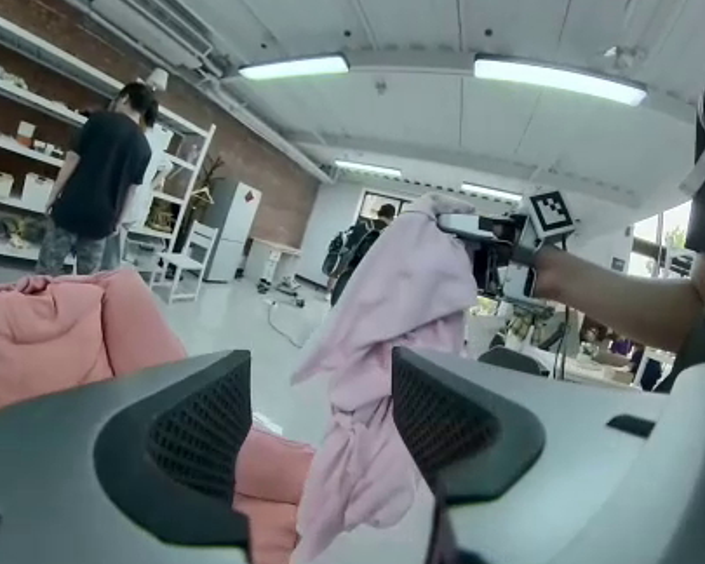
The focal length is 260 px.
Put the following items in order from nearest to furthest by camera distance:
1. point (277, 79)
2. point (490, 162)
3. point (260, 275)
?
1. point (277, 79)
2. point (490, 162)
3. point (260, 275)

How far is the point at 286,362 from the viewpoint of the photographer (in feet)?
8.180

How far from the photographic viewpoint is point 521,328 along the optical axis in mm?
3032

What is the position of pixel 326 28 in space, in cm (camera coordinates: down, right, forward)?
(-231.1, -18.3, 171.5)

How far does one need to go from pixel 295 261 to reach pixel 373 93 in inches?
148.52

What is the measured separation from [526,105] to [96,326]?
3448mm

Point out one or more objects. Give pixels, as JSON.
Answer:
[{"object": "cloth", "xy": [383, 359]}]

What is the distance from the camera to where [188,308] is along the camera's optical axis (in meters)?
2.627

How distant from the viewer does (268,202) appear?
512.8 centimetres

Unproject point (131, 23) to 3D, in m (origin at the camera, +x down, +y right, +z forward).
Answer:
(-2.619, -2.319, 1.320)

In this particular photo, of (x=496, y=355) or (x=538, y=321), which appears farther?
(x=538, y=321)

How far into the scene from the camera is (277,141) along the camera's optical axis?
13.794 ft

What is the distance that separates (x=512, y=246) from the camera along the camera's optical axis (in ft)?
1.115

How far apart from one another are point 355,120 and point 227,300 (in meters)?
3.282

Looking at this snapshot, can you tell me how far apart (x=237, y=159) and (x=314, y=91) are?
1.888 meters

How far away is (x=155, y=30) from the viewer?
1.462 meters

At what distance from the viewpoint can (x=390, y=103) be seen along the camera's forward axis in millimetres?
2830

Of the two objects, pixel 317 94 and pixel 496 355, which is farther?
pixel 317 94
